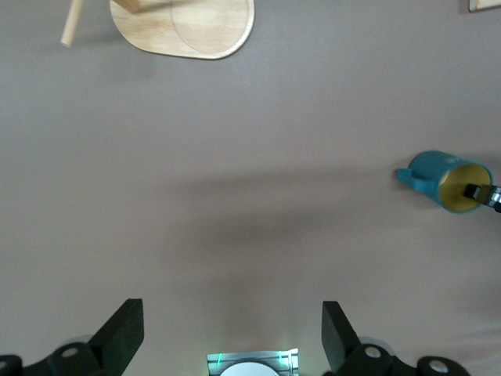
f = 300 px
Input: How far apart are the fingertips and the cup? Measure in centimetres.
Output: 41.0 cm
